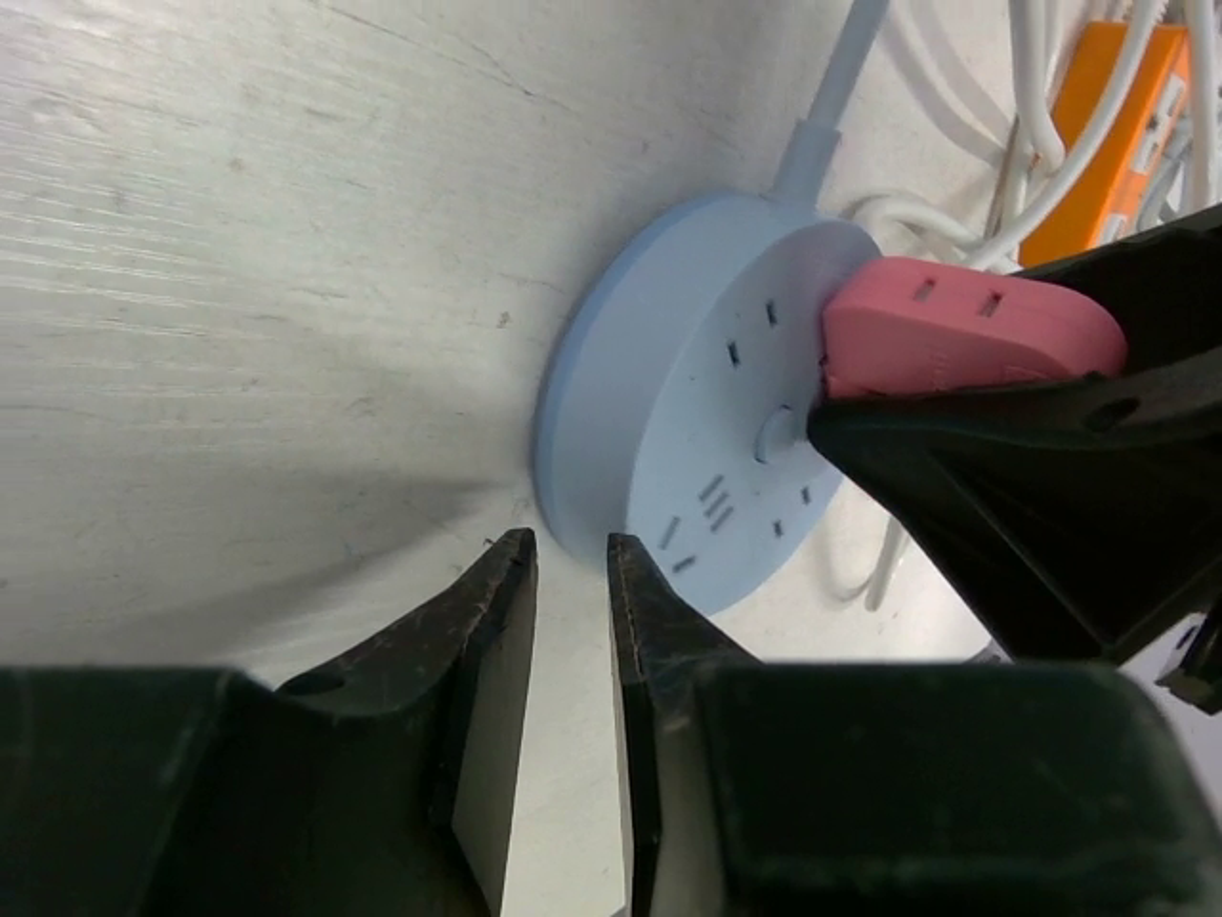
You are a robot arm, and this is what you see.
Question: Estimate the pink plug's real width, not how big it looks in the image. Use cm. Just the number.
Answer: 2.3

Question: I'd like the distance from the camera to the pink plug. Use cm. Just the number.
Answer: 14.8

